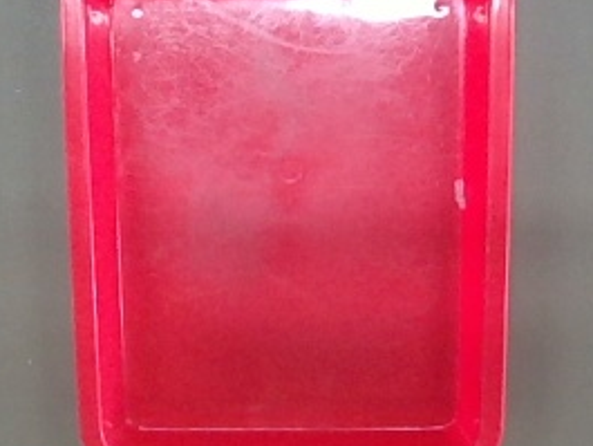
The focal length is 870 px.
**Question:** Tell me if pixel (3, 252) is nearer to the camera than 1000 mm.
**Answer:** Yes.

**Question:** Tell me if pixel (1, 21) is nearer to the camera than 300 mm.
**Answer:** No.

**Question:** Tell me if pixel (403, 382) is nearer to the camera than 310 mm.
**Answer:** No.

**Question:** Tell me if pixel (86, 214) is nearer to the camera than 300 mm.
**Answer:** No.

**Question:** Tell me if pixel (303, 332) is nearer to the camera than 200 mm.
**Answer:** No.

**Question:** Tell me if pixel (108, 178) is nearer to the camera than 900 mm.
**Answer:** Yes.

